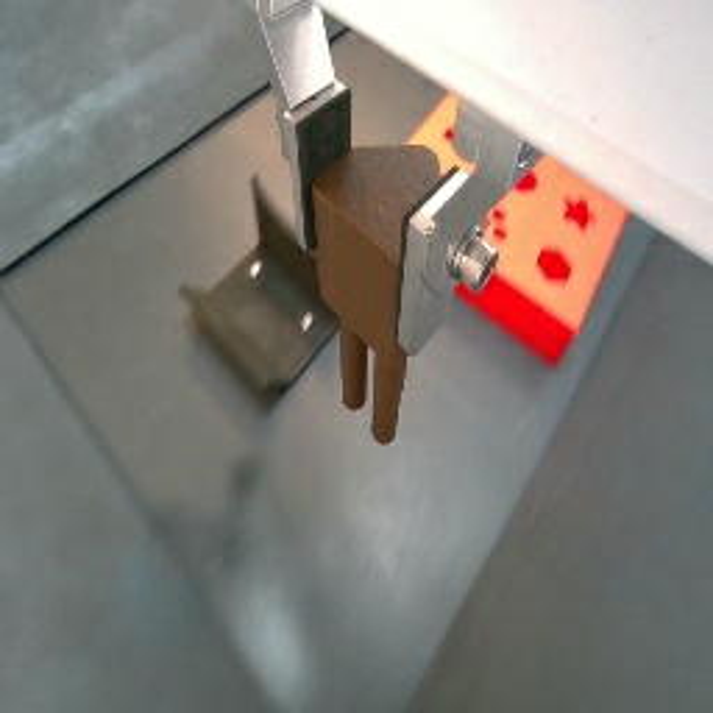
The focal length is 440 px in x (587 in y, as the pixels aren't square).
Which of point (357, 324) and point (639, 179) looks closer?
point (639, 179)

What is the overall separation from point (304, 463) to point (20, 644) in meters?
0.209

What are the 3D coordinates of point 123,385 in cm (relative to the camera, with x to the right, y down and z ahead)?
(-21.2, 2.1, 40.7)

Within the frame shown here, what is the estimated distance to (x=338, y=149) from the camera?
140 millimetres

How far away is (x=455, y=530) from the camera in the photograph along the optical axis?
1.198 feet

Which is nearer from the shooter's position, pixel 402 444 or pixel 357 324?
pixel 357 324

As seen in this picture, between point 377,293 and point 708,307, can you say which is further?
point 708,307

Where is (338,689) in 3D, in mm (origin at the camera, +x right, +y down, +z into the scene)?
(-7, 182, 314)

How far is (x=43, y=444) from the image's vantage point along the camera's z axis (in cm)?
34.1

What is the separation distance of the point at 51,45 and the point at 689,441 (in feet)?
2.175

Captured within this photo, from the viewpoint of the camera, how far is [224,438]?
390mm

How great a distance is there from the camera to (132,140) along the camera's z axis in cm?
51.3

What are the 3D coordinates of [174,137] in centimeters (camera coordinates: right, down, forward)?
(-21.7, -20.5, 53.8)

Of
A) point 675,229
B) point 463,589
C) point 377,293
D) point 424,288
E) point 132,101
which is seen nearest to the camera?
point 675,229

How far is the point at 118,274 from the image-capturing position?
0.461 metres

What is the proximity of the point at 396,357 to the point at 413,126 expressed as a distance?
1.637 feet

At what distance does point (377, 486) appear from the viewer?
0.378m

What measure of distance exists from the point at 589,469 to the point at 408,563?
0.515 feet

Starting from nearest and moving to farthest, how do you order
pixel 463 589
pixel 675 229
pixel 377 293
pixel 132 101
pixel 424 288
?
pixel 675 229, pixel 424 288, pixel 377 293, pixel 463 589, pixel 132 101

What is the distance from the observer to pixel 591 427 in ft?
1.235

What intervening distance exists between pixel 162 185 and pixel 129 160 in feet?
0.141

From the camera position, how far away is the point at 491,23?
73mm

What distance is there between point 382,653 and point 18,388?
342 mm
